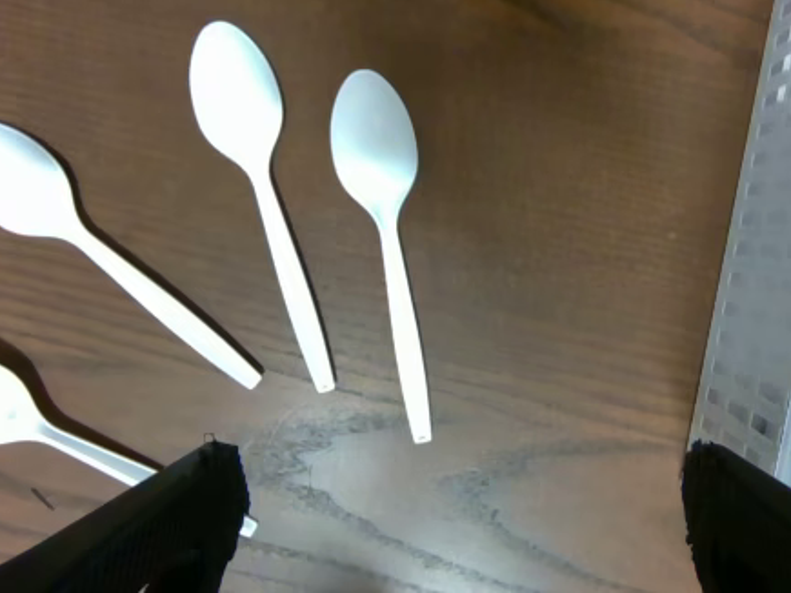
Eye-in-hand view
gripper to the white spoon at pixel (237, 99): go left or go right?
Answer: left
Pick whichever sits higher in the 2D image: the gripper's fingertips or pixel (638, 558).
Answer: the gripper's fingertips
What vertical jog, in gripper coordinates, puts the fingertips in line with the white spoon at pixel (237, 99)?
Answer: 1.0 in up
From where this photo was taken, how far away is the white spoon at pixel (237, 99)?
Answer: 10.2 in
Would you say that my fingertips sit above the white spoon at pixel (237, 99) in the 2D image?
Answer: no
